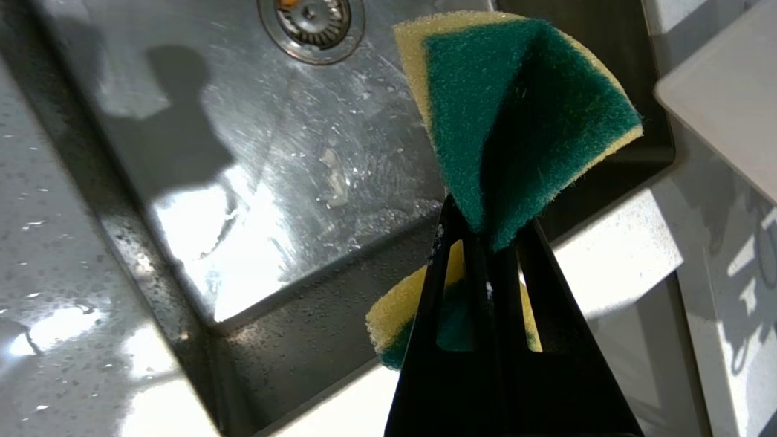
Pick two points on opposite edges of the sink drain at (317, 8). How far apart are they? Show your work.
True size ≈ 11.3 cm
Edge pixels: (258, 8), (362, 8)
Apparent size = 362 - 258 = 104 px
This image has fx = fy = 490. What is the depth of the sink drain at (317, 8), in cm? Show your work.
Depth = focal length · true size / apparent size = 490 · 11.3 / 104 = 53.2 cm
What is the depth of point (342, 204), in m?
0.542
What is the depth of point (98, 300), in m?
0.253
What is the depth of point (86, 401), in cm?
25.2
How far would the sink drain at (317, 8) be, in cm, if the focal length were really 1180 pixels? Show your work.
Depth = focal length · true size / apparent size = 1180 · 11.3 / 104 = 128.2 cm
